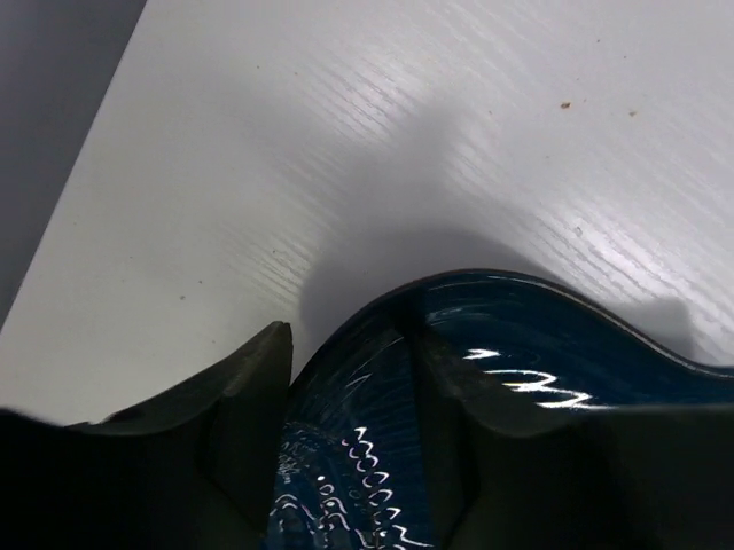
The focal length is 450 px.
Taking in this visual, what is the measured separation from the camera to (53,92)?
0.15 metres

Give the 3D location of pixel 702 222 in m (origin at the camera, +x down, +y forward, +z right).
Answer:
(-0.019, 0.142, 0.106)

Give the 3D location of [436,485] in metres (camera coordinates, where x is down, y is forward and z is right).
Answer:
(0.047, 0.102, 0.015)

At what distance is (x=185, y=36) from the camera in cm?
14.2

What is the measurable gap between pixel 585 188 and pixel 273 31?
110mm

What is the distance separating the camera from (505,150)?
142 millimetres

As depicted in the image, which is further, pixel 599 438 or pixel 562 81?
pixel 562 81

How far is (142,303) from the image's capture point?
0.550 feet

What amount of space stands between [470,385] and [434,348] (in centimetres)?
2.7

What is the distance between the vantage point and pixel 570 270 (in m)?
0.15

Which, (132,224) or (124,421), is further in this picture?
(132,224)

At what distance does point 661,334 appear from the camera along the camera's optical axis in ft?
0.50

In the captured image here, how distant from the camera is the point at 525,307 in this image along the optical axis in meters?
0.14

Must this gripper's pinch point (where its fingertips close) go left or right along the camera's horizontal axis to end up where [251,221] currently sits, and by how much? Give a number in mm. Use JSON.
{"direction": "left", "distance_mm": 35}

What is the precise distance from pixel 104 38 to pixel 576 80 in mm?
152

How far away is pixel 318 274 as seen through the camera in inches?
6.22

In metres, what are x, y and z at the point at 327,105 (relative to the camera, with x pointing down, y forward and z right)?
(-0.056, 0.143, -0.014)

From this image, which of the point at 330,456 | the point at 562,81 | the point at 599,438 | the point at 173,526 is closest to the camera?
the point at 599,438

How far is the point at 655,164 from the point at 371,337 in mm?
105

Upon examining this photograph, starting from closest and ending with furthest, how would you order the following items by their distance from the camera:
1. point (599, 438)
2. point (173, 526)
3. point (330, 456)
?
point (599, 438) < point (173, 526) < point (330, 456)

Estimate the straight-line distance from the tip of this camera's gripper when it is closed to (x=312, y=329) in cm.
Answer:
2.1

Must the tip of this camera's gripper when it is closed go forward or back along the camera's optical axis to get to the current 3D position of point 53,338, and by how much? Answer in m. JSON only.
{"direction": "forward", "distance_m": 0.027}

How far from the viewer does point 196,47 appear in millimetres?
142

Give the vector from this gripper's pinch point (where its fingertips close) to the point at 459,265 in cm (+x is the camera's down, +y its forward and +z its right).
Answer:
(-2.2, 0.2, 3.6)

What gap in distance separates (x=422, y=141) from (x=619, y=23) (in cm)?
6.6

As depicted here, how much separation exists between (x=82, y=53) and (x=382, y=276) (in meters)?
0.12

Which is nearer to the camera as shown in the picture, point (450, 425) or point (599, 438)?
point (599, 438)
